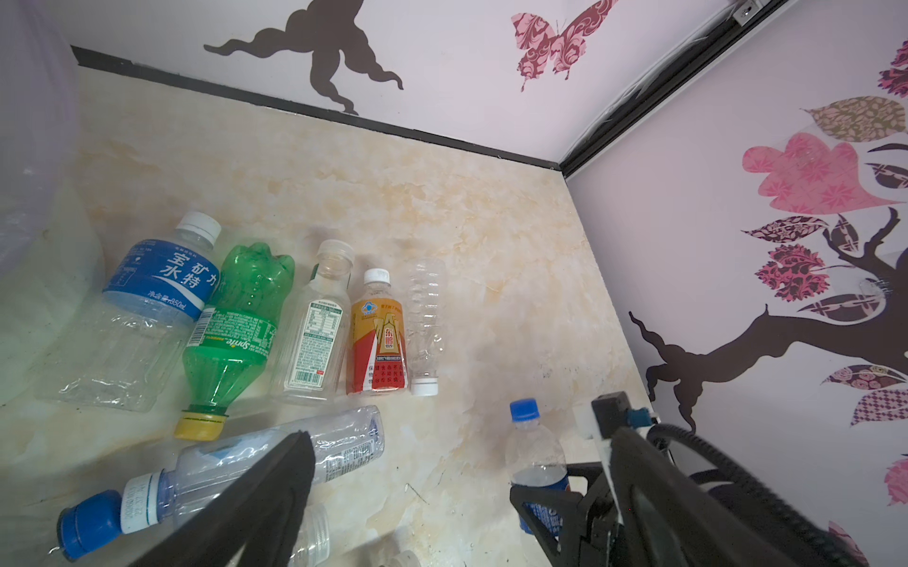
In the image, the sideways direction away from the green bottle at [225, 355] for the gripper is right.
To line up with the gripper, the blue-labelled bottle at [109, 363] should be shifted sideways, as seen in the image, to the right.
